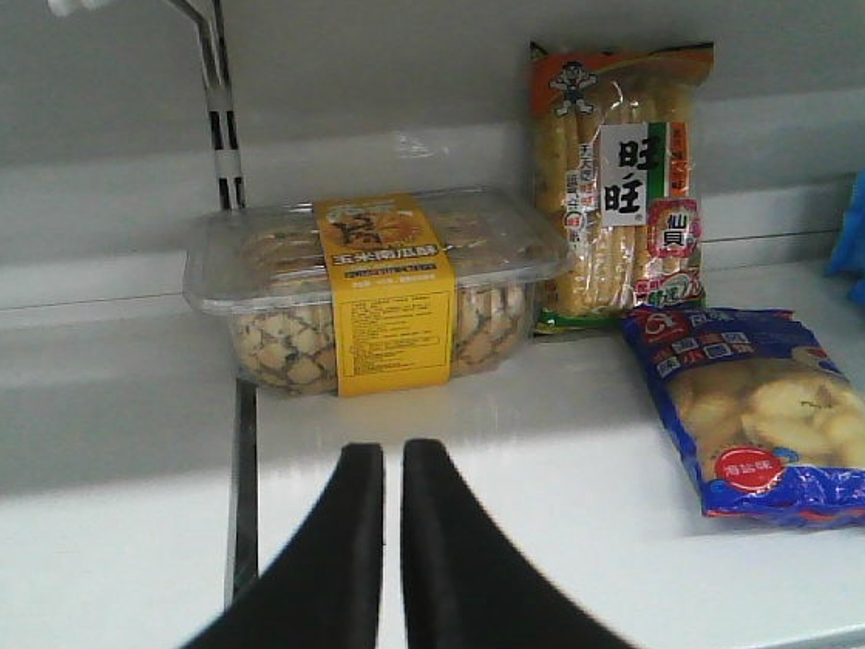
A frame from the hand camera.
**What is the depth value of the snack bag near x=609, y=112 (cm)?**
53.2 cm

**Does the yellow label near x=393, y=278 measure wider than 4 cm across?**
Yes

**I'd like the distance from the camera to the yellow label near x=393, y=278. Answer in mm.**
449 mm

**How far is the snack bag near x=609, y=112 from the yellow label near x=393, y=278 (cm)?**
21.0 cm

